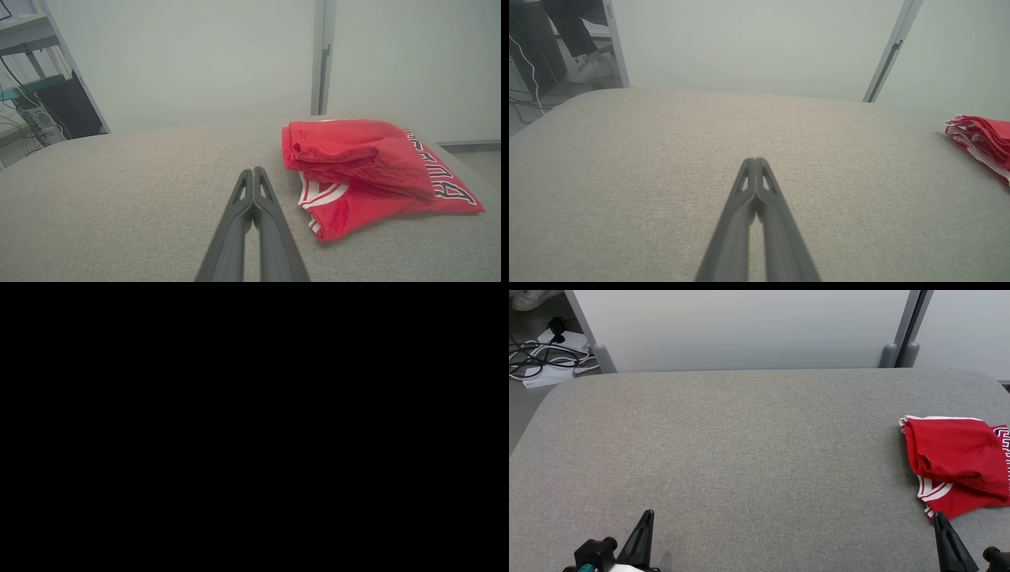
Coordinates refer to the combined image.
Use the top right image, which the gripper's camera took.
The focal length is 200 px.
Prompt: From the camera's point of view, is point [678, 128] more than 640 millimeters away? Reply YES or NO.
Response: NO

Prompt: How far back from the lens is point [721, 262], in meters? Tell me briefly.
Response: Seen from the camera, point [721, 262] lies at a depth of 0.055 meters.

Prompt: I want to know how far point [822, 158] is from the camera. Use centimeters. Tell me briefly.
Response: Relative to the camera, point [822, 158] sits at a depth of 30.7 centimeters.

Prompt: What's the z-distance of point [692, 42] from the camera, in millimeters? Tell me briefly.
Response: Seen from the camera, point [692, 42] lies at a depth of 698 millimeters.

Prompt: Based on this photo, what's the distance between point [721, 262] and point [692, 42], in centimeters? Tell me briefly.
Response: The distance from point [721, 262] to point [692, 42] is 77.4 centimeters.

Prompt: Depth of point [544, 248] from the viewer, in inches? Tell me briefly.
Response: The range from the camera to point [544, 248] is 6.7 inches.

